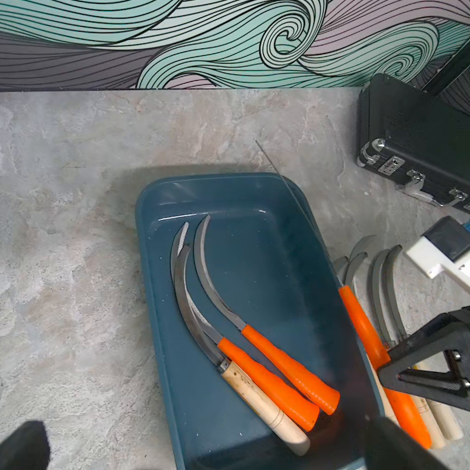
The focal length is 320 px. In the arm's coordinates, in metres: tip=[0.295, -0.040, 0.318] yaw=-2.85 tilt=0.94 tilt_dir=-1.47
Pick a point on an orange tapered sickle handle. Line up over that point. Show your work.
Orange tapered sickle handle: pixel (289, 401)
Going straight down, the gripper lands at: (140, 413)
Offset right in the image ≈ 0.176 m
Offset up in the image ≈ 0.012 m
Image right, in the arm's axes = (cos(yaw), sin(yaw)) = (cos(-2.85), sin(-2.85)) = (-0.958, -0.287)
Image up, in the arm's axes = (-sin(yaw), cos(yaw)) = (0.287, -0.958)
Move = offset right × image right + offset up × image up = 0.176 × (-0.958, -0.287) + 0.012 × (0.287, -0.958) = (-0.165, -0.062) m
Target = tip + move = (0.295, -0.040) + (-0.165, -0.062) = (0.130, -0.102) m
Length of the move = √((-0.165)² + (-0.062)²) = 0.176 m
Lined up already (within 0.02 m)? 0.176 ≥ 0.02, so no
